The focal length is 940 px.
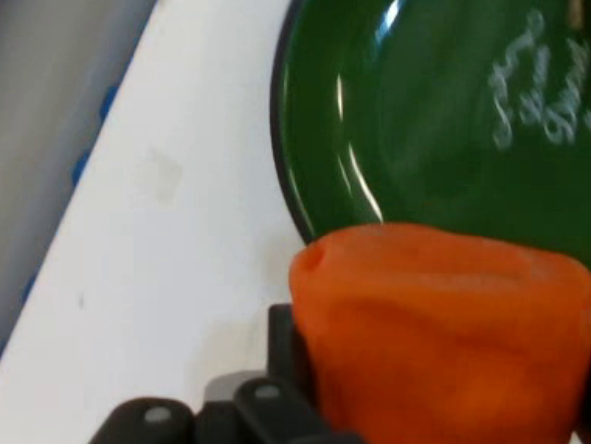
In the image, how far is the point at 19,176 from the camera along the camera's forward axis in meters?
0.776

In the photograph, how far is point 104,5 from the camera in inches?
30.82

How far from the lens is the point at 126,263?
426 mm

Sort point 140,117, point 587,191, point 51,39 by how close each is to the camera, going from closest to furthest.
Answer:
point 587,191 < point 140,117 < point 51,39

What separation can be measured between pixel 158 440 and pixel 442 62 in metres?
0.284

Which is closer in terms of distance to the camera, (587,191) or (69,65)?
(587,191)

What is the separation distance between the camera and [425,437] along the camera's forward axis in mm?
163

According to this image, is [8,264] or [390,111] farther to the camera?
[8,264]

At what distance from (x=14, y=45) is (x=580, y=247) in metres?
0.491

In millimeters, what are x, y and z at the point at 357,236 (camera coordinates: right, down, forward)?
(13, 3, 191)

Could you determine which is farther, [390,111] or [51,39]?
[51,39]

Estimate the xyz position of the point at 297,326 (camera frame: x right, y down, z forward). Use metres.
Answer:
(0.000, 0.019, 0.174)

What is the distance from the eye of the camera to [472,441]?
162 mm

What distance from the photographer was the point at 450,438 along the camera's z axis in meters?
0.162

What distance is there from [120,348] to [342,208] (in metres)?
0.123

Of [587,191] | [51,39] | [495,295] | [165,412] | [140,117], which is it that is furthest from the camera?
[51,39]

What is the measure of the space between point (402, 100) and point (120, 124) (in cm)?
13.2

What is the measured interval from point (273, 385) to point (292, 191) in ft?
0.775

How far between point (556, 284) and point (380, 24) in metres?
0.243

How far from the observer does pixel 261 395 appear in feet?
0.452

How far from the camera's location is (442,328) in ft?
0.529

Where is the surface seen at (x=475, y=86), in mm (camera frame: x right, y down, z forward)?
(72, -55, 379)

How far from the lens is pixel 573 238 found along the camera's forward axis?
1.202ft
